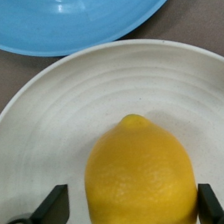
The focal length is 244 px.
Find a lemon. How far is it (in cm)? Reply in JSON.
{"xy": [140, 183], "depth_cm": 12.0}
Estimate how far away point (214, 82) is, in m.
0.153
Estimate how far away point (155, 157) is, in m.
0.125
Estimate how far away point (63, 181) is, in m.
0.180
